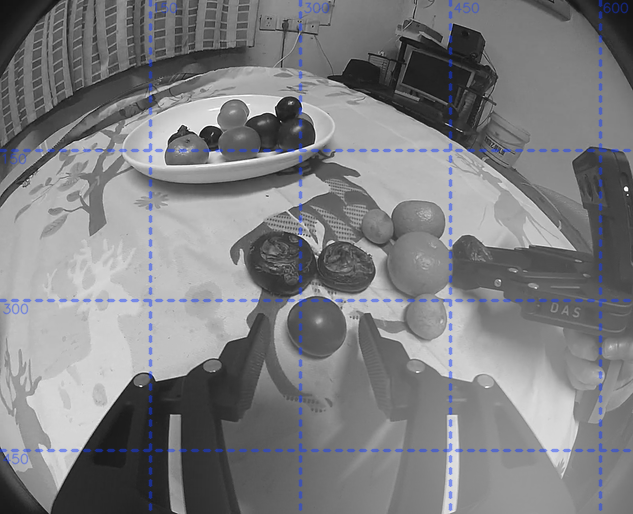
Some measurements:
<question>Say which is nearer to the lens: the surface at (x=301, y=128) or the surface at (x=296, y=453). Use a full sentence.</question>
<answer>Between the surface at (x=301, y=128) and the surface at (x=296, y=453), the lens is nearest to the surface at (x=296, y=453).</answer>
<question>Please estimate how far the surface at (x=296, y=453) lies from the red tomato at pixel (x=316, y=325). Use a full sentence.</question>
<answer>Going straight from the surface at (x=296, y=453) to the red tomato at pixel (x=316, y=325) covers 6.6 cm.</answer>
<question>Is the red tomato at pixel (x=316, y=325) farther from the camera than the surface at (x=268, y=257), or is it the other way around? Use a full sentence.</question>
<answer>Between the red tomato at pixel (x=316, y=325) and the surface at (x=268, y=257), the more distant from the lens is the surface at (x=268, y=257).</answer>
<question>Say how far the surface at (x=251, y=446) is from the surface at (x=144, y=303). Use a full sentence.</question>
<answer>The surface at (x=251, y=446) and the surface at (x=144, y=303) are 10.5 cm apart.</answer>
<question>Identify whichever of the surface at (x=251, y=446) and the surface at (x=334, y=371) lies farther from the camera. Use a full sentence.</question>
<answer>When the surface at (x=251, y=446) and the surface at (x=334, y=371) are compared by camera distance, the farther is the surface at (x=334, y=371).</answer>
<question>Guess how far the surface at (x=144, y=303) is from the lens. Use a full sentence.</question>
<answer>Measured from the camera, the surface at (x=144, y=303) is 12.6 cm away.</answer>
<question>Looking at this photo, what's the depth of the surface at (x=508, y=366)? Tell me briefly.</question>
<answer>The surface at (x=508, y=366) is at a depth of 12.4 cm.</answer>
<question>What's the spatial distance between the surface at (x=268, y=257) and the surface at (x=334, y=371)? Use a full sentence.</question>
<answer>Measured in 3D, the distance from the surface at (x=268, y=257) to the surface at (x=334, y=371) is 7.4 cm.</answer>
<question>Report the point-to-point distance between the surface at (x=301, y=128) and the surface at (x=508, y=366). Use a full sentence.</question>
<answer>The surface at (x=301, y=128) and the surface at (x=508, y=366) are 27.3 cm apart.</answer>
